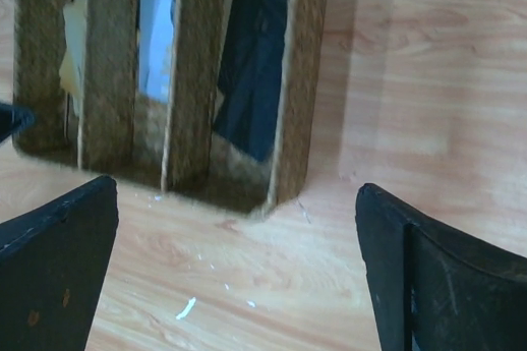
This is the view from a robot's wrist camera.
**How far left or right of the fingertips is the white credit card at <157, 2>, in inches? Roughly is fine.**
3 in left, more or less.

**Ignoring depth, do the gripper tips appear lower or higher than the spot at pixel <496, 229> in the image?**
The gripper tips are higher in the image.

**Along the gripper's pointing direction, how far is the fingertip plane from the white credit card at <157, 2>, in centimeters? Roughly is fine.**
Approx. 24 cm.

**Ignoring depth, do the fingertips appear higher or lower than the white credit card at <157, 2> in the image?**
In the image, the fingertips appear lower than the white credit card at <157, 2>.

